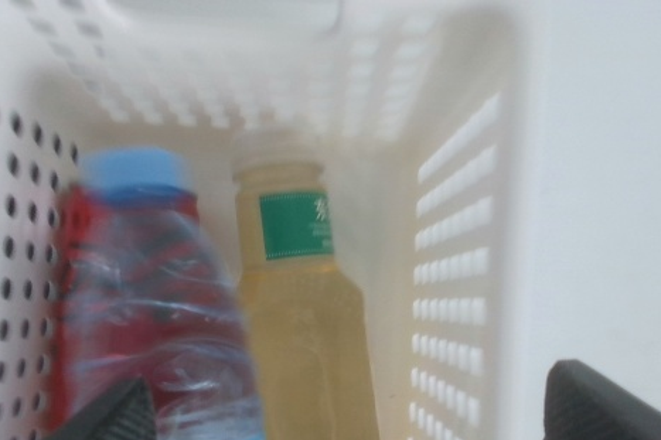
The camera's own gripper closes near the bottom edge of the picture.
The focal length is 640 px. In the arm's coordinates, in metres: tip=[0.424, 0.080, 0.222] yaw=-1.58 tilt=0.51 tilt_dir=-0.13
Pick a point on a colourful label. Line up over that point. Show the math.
Colourful label: pixel (295, 211)
Going straight down, the gripper lands at: (327, 381)
Gap right in the image ≈ -0.012 m
Gap up in the image ≈ 0.068 m
Image right, in the arm's axes = (cos(yaw), sin(yaw)) = (cos(-1.58), sin(-1.58)) = (-0.009, -1.000)
Image up, in the arm's axes = (-sin(yaw), cos(yaw)) = (1.000, -0.009)
Move = gap right × image right + gap up × image up = -0.012 × (-0.009, -1.000) + 0.068 × (1.000, -0.009) = (0.068, 0.011) m
New position = tip + move = (0.424, 0.080) + (0.068, 0.011) = (0.492, 0.091) m
Distance to move = √(0.068² + 0.011²) = 0.069 m
Lined up before moving (within 0.02 m)? 0.069 ≥ 0.02, so no
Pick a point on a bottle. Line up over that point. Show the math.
Bottle: pixel (300, 299)
Going straight down, the gripper lands at: (327, 381)
Gap right in the image ≈ -0.010 m
Gap up in the image ≈ 0.033 m
Image right, in the arm's axes = (cos(yaw), sin(yaw)) = (cos(-1.58), sin(-1.58)) = (-0.009, -1.000)
Image up, in the arm's axes = (-sin(yaw), cos(yaw)) = (1.000, -0.009)
Move = gap right × image right + gap up × image up = -0.010 × (-0.009, -1.000) + 0.033 × (1.000, -0.009) = (0.033, 0.010) m
New position = tip + move = (0.424, 0.080) + (0.033, 0.010) = (0.457, 0.090) m
Distance to move = √(0.033² + 0.010²) = 0.034 m
Lined up before moving (within 0.02 m)? 0.034 ≥ 0.02, so no
